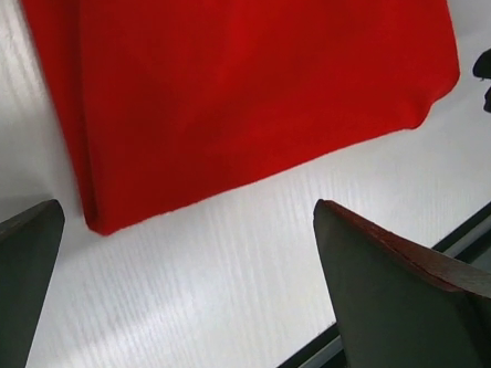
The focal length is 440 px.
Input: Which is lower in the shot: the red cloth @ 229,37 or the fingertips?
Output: The fingertips
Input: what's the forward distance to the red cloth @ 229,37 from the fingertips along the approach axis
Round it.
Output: Roughly 4 centimeters
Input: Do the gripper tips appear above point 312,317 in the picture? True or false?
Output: True
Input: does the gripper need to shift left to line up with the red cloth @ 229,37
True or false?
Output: False
